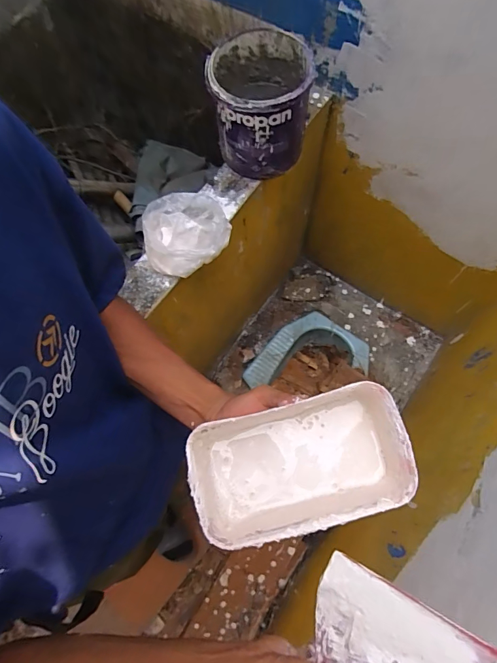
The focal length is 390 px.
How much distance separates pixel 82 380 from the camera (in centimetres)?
36.9

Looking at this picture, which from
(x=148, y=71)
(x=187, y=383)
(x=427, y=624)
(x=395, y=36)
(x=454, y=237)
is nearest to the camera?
(x=427, y=624)

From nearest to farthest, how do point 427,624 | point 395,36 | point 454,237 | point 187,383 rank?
point 427,624
point 187,383
point 395,36
point 454,237

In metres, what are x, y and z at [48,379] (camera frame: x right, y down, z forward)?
(-0.158, 0.038, 0.312)

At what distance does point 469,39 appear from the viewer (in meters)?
0.655

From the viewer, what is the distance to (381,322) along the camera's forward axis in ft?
4.809

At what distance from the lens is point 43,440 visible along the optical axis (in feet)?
1.043

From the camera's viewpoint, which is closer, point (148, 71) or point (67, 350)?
point (67, 350)

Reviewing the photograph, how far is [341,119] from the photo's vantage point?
36.43 inches

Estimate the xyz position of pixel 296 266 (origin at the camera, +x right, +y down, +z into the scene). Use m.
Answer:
(0.186, -0.252, 1.530)

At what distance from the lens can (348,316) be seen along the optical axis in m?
1.486

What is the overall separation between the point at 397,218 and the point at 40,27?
3.687ft

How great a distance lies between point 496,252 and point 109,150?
132.7 centimetres

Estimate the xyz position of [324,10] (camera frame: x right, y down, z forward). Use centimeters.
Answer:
(14.3, -61.1, 74.8)

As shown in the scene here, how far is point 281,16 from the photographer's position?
0.809 metres

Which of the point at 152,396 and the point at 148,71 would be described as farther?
the point at 148,71

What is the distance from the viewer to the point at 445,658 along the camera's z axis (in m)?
0.284

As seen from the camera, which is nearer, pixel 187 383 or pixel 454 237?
pixel 187 383

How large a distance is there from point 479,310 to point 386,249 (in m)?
0.328

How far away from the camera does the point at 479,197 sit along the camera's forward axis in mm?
874

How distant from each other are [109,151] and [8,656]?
152.6 centimetres

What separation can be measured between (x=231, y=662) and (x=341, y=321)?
1.269 metres

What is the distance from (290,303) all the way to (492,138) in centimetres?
82.3
